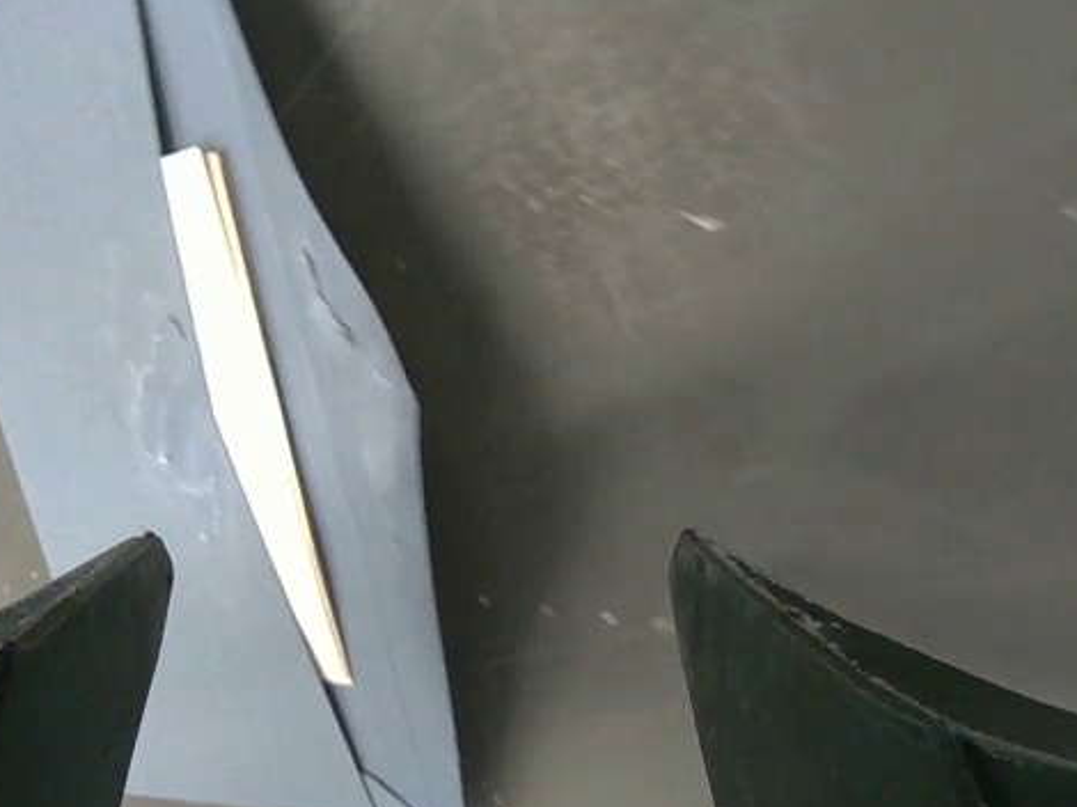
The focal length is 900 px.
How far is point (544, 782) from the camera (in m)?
0.204
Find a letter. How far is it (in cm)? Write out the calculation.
Pixel: (250, 400)
Endpoints: (183, 149), (307, 645)
Span in pixels = sqrt((307 - 183)^2 + (645 - 149)^2) = 511 px
True span: about 12.1 cm
Distance from the camera = focal length * true span / span in pixels = 900 * 12.1 / 511 = 21.3 cm
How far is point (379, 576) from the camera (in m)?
0.209
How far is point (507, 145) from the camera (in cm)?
16.8
